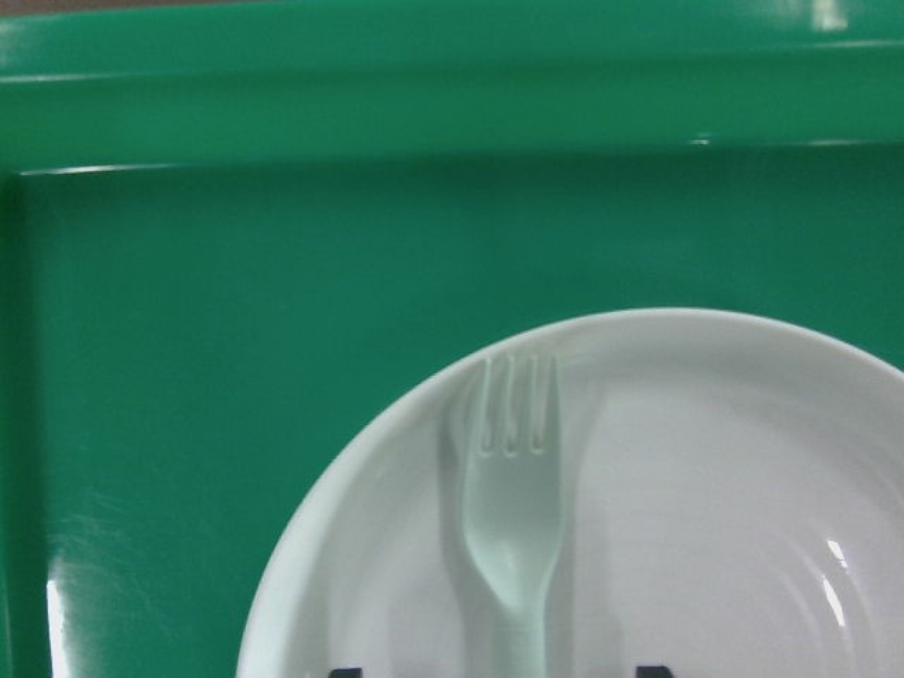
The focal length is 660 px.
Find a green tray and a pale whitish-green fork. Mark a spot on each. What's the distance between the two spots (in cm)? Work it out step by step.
Green tray: at (277, 211), depth ≈ 16.0 cm
Pale whitish-green fork: at (510, 500), depth ≈ 15.3 cm
Gap across the image ≈ 8.9 cm
Depth gap = 16.0 − 15.3 = 0.7 cm
Total distance = √(gap across the image² + depth gap²) = √(8.9² + 0.7²) = 8.9 cm
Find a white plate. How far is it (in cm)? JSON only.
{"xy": [732, 445], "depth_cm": 15.4}
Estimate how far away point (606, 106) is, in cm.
14.2
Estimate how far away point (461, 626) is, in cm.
15.6
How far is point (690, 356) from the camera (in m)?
0.147
